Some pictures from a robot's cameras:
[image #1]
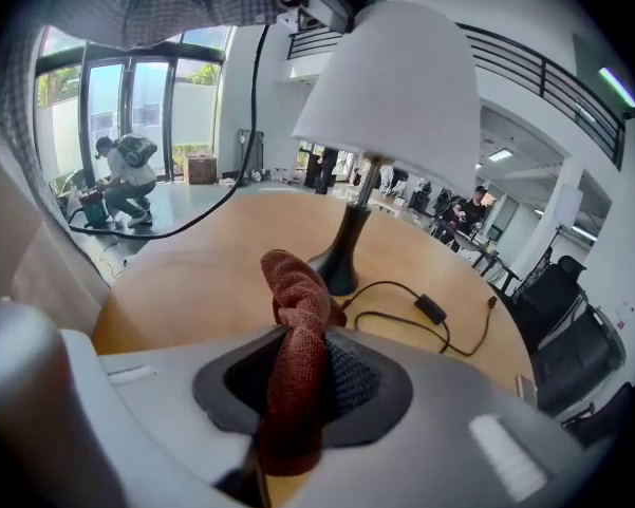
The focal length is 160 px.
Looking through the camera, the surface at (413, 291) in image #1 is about 294 mm away.
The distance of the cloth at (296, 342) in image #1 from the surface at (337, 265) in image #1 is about 164 mm.
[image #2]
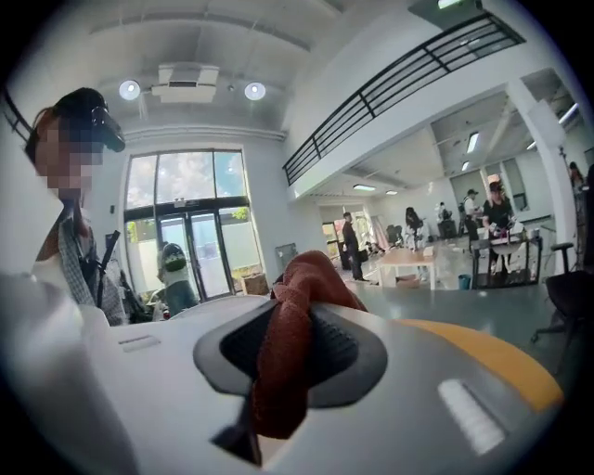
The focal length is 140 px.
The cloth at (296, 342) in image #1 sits 88 mm from the camera.
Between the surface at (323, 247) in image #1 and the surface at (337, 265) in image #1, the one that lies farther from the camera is the surface at (323, 247) in image #1.
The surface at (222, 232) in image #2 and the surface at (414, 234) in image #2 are 4620 mm apart.
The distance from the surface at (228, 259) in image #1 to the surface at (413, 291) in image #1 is 355 mm.
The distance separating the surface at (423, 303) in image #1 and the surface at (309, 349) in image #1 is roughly 253 mm.
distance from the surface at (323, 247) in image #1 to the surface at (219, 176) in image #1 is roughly 3600 mm
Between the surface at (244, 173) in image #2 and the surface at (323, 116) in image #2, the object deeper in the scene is the surface at (244, 173) in image #2.
